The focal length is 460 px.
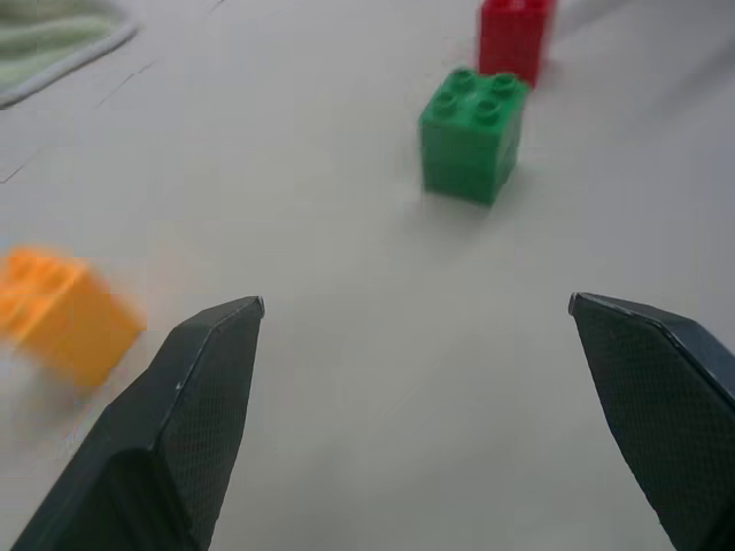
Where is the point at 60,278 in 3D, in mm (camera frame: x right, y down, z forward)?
(-104, 0, 151)

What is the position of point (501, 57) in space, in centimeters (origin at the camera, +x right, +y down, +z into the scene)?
(6.8, -11.2, 22.8)

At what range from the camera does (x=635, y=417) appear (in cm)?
7.7

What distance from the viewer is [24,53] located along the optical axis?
0.328m

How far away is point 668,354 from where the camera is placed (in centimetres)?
7.0

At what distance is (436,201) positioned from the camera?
19.7 centimetres

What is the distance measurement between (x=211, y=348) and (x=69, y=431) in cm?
12.3

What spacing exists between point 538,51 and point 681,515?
0.216m

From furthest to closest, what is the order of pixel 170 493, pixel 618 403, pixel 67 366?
pixel 67 366, pixel 618 403, pixel 170 493

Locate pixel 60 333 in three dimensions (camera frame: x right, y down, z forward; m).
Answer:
(-0.102, 0.019, 0.148)

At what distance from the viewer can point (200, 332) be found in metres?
0.073

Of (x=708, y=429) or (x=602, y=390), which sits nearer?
(x=708, y=429)

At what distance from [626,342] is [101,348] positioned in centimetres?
16.6

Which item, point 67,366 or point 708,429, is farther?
point 67,366

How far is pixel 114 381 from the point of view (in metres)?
0.166

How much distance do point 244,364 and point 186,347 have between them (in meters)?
0.018

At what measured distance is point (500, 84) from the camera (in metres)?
0.184

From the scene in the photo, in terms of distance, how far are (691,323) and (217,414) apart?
0.257 ft

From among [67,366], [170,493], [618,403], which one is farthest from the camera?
[67,366]

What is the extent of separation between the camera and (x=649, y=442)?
73mm

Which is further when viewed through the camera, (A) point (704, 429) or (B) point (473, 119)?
(B) point (473, 119)

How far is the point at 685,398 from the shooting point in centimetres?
6.6

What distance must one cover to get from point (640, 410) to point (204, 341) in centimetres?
7.3
